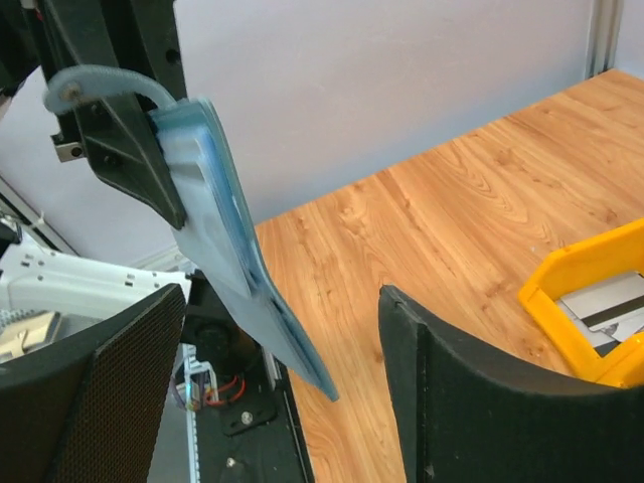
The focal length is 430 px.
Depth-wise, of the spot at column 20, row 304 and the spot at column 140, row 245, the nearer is the spot at column 20, row 304.
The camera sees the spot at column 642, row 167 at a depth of 615mm.
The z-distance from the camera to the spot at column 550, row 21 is 745mm.
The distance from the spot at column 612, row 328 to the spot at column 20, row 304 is 614mm.
